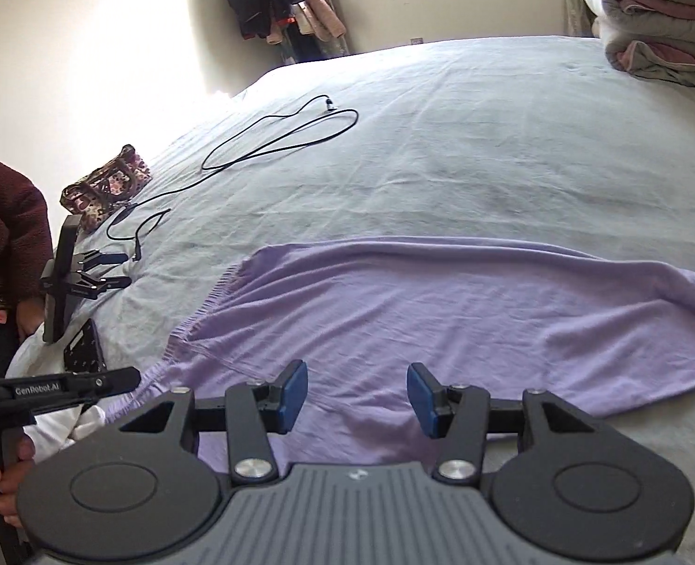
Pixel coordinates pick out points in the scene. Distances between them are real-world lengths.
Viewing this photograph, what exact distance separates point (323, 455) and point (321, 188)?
332 mm

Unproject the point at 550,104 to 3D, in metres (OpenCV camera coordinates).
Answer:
(0.322, -0.284, 0.432)

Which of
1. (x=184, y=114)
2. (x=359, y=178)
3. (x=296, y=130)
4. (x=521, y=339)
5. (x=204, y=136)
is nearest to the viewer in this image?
(x=521, y=339)

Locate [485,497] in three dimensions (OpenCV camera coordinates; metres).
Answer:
(0.024, 0.038, 0.049)

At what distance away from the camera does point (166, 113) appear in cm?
163.5

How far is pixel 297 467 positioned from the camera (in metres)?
0.057

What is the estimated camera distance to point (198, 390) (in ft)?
0.858

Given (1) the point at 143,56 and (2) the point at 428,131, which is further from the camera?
(1) the point at 143,56

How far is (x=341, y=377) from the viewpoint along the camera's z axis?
0.763ft

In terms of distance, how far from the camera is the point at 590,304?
0.202 meters

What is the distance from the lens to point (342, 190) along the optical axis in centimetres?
41.3

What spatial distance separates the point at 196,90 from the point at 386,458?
2.252 metres

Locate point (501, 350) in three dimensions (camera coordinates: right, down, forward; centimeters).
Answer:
(10.0, 4.4, 20.7)

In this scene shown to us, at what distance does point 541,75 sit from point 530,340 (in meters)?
0.647

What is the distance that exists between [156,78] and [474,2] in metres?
1.955

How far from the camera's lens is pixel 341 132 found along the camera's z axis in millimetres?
565

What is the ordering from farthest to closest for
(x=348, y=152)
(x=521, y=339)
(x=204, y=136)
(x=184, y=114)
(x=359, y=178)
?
(x=184, y=114), (x=204, y=136), (x=348, y=152), (x=359, y=178), (x=521, y=339)

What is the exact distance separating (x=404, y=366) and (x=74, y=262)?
22.11 inches

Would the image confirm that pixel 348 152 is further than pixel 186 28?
No

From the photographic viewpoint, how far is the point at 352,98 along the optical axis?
0.710 meters

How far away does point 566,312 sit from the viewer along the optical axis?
0.675 ft

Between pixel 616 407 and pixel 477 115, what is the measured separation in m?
0.459

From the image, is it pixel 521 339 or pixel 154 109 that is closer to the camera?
pixel 521 339
